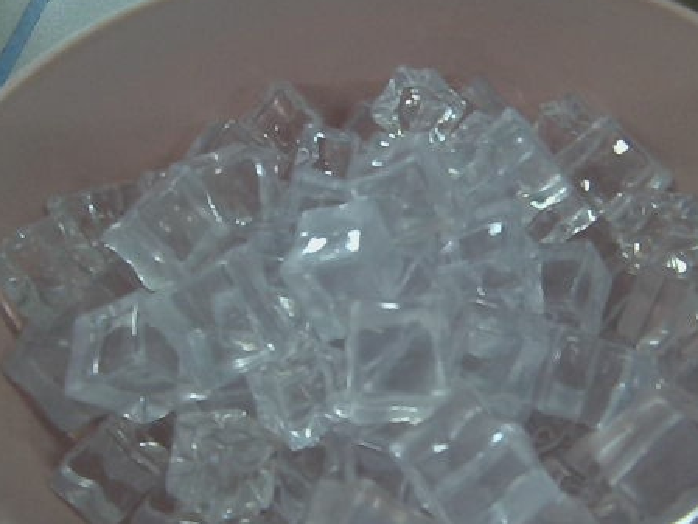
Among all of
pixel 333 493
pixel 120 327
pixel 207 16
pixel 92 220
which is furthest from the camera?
pixel 207 16

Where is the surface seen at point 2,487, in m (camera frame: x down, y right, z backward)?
(0.043, -0.065, -0.136)

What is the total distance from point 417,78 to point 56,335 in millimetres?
127

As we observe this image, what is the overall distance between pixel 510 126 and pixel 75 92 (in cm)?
11.7

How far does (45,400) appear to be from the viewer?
0.16m

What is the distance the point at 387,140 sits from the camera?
21.0cm

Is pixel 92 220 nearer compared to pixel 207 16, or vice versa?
pixel 92 220

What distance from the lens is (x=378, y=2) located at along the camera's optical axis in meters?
0.22

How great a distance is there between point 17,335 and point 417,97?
0.13 metres

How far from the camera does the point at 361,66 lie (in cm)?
23.0

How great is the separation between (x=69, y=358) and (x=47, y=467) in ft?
0.08

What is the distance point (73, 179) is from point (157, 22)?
0.05 metres

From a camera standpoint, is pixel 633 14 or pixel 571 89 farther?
pixel 571 89

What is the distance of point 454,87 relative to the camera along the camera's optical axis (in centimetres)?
23.0

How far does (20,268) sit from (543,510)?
13.0cm

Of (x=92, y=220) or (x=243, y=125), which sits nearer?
(x=92, y=220)

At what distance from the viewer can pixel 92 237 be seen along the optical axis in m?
0.19

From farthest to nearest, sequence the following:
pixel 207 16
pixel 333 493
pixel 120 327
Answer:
pixel 207 16 > pixel 120 327 > pixel 333 493

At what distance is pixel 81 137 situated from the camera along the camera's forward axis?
20.1 centimetres

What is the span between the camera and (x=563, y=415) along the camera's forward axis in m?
0.16

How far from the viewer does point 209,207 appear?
0.20m

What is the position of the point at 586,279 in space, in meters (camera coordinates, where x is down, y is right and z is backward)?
(0.004, 0.061, -0.186)

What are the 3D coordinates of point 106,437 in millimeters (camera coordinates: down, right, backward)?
(39, -54, -161)
